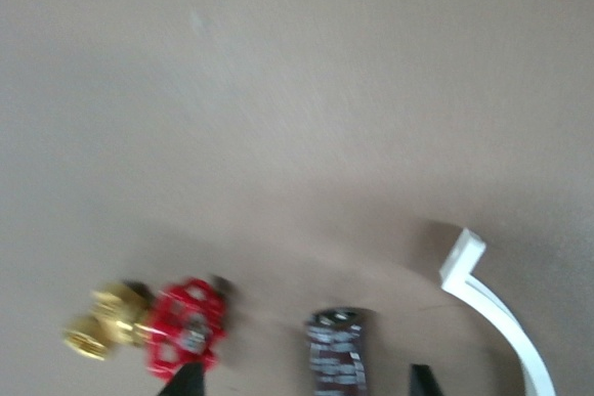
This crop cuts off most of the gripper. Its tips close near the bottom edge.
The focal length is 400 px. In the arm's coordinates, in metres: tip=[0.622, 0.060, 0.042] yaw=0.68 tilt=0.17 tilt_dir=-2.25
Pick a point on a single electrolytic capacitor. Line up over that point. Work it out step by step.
Single electrolytic capacitor: at (339, 376)
Spot straight below the gripper: (315, 370)
Error right in the image ~ 0.012 m
Error up in the image ~ -0.002 m
Image right, in the arm's axes = (cos(yaw), sin(yaw)) = (cos(0.68), sin(0.68)) = (0.778, 0.629)
Image up, in the arm's axes = (-sin(yaw), cos(yaw)) = (-0.629, 0.778)
Move = error right * image right + error up * image up = 0.012 * (0.778, 0.629) + (-0.002) * (-0.629, 0.778) = (0.011, 0.006) m
Goal = tip + move = (0.622, 0.060) + (0.011, 0.006) = (0.633, 0.066) m
Length of the move = sqrt(0.011**2 + 0.006**2) = 0.013 m
Lined up already (within 0.02 m)? 0.013 < 0.02, so yes
